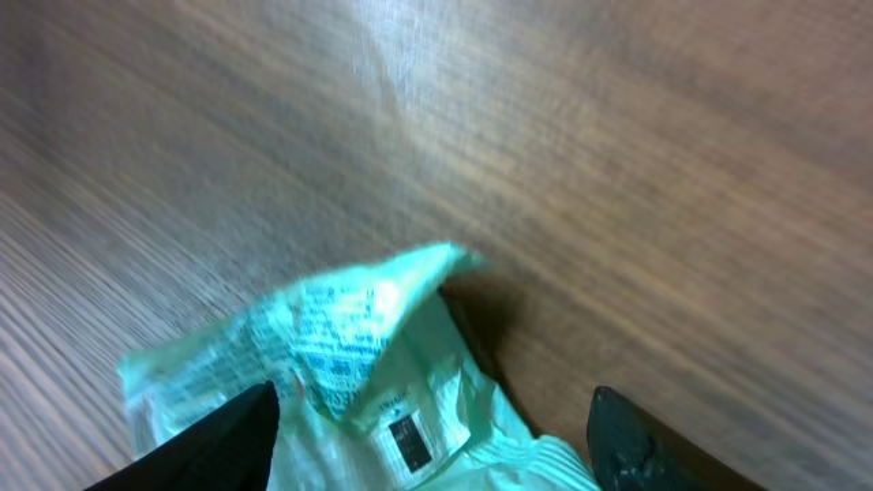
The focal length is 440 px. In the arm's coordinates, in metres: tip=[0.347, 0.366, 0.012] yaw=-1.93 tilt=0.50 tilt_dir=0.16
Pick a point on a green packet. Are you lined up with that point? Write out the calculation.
Green packet: pixel (401, 422)
Going straight down, the gripper lands at: (449, 383)
Error right in the picture: about -0.010 m
Error up in the picture: about -0.009 m
Picture right, in the arm's axes = (cos(yaw), sin(yaw)) = (cos(-1.93), sin(-1.93)) = (-0.352, -0.936)
Picture up, in the arm's axes = (-sin(yaw), cos(yaw)) = (0.936, -0.352)
Move = error right * picture right + error up * picture up = -0.010 * (-0.352, -0.936) + (-0.009) * (0.936, -0.352) = (-0.005, 0.013) m
New position = tip + move = (0.347, 0.366) + (-0.005, 0.013) = (0.342, 0.379) m
Length of the move = sqrt((-0.005)^2 + 0.013^2) = 0.014 m
Lined up (within 0.02 m)? 0.014 < 0.02, so yes
